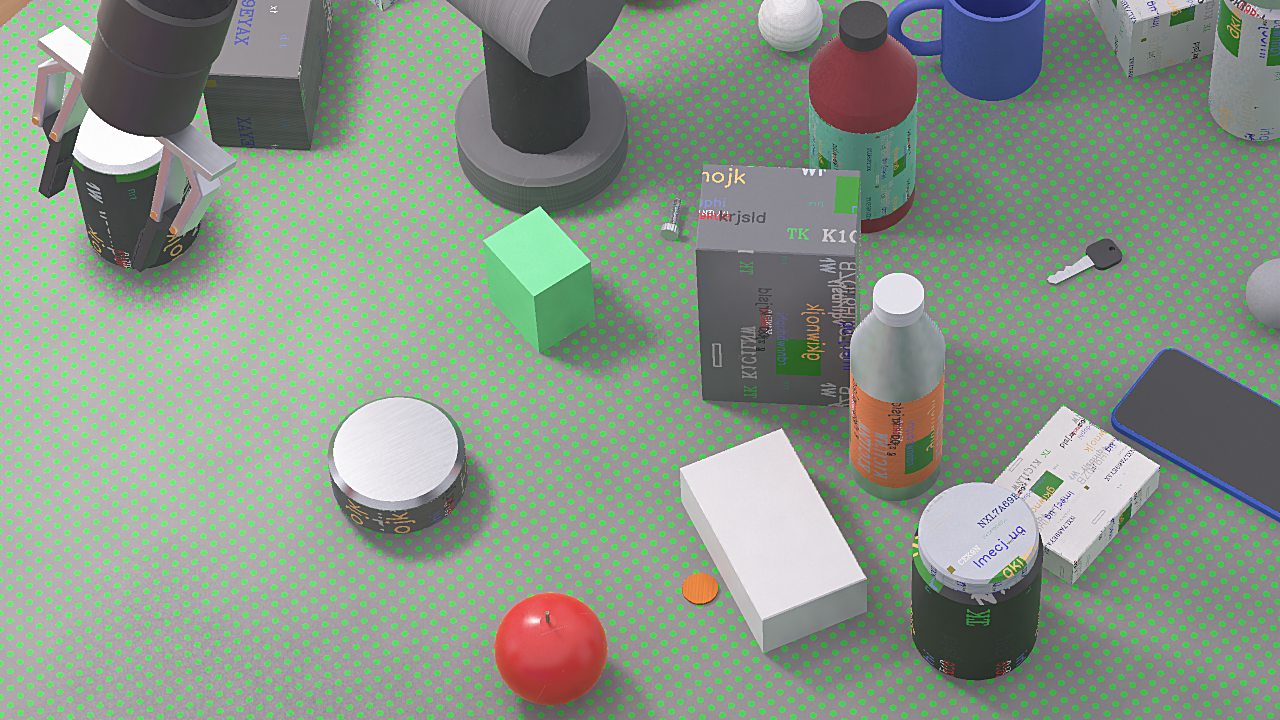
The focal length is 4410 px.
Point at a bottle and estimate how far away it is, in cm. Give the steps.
Location: (866, 113)
Edges: (809, 117), (916, 117)
Span in the image = 916 - 809 = 107 px
True span ≈ 6.7 cm
Depth = focal length × true span / span in the image = 4410 × 6.7 / 107 = 276.1 cm
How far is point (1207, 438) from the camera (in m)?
2.730
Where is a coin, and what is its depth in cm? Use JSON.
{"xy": [700, 588], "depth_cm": 268.8}
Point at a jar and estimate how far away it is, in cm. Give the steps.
Location: (976, 581)
Edges: (912, 579), (1040, 582)
Span in the image = √((1040 - 912)² + (582 - 579)²) = 128 px
True span ≈ 7.5 cm
Depth = focal length × true span / span in the image = 4410 × 7.5 / 128 = 258.4 cm
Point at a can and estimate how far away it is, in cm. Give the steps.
Location: (398, 464)
Edges: (386, 397), (409, 532)
Span in the image = √((409 - 386)² + (532 - 397)²) = 137 px
True span ≈ 8.7 cm
Depth = focal length × true span / span in the image = 4410 × 8.7 / 137 = 280.1 cm
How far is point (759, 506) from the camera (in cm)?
267.7
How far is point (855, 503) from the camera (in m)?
2.722
